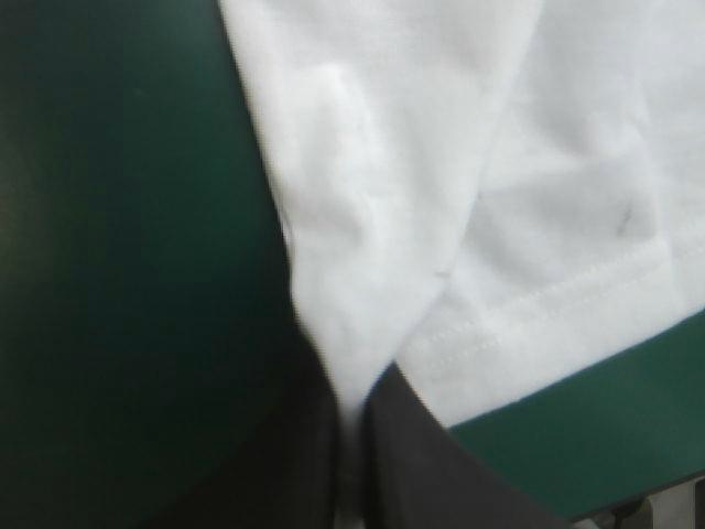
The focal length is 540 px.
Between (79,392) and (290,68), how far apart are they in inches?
3.10

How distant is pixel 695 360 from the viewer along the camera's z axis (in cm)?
15.3

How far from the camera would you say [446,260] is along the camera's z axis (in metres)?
0.121

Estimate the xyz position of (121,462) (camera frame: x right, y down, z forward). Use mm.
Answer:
(-50, 49, 120)

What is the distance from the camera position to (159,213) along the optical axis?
0.107m

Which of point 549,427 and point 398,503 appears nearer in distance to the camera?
point 398,503

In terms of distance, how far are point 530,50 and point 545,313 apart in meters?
0.062

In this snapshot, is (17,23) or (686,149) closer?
(17,23)

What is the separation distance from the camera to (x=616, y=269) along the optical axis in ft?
0.447

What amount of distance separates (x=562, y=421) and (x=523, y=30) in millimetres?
100

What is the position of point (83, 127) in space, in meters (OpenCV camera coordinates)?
(-0.048, -0.020, 0.101)

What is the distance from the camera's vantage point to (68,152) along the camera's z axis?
10.1cm

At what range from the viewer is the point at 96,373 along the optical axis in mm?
113

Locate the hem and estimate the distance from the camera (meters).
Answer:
(528,320), 0.133 meters

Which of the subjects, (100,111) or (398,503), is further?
(100,111)

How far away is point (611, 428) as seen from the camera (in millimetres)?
152

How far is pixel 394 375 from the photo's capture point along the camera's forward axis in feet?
0.324

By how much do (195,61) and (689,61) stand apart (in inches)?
4.30
